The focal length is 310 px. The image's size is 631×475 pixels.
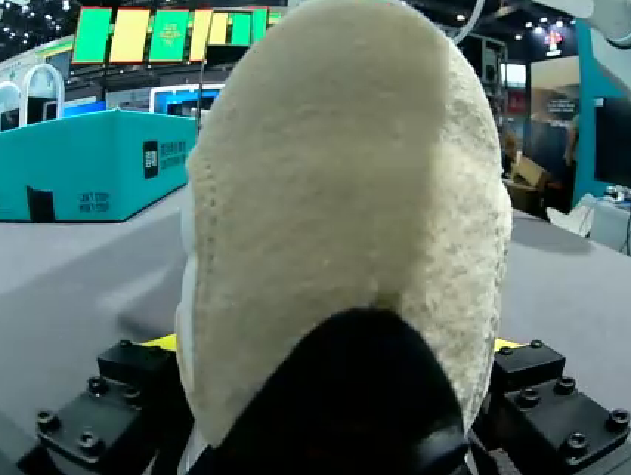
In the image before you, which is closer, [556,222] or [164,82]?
[556,222]

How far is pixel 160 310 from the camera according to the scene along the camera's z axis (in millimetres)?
174

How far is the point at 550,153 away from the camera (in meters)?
3.324

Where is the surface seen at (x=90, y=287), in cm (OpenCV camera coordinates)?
(-16.9, 4.0, 18.8)

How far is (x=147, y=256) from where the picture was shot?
0.252 meters

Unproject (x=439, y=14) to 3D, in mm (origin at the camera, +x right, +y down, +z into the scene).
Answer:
(2228, -4151, 4391)

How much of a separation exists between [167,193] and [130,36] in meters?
5.975

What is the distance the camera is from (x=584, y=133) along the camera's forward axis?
1564 mm

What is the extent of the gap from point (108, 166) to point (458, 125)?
0.396m

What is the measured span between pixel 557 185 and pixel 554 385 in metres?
4.348

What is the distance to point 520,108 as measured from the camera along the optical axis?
3.844 metres

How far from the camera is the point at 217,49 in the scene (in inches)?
80.56

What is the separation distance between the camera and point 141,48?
168.10 inches

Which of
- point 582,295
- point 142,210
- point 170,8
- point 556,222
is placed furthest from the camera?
point 170,8

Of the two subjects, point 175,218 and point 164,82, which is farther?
point 164,82

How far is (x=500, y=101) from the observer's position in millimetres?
2226

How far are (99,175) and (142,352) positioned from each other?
0.351 m

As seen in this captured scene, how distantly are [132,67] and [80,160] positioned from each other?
587.9cm

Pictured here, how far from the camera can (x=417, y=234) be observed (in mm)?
49

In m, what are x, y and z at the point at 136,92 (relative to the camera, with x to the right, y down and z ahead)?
(-3.290, -2.507, 4.521)

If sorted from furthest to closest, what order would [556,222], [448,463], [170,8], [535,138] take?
1. [170,8]
2. [535,138]
3. [556,222]
4. [448,463]

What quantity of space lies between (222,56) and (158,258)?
243.9 centimetres

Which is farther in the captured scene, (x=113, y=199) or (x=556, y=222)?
(x=556, y=222)
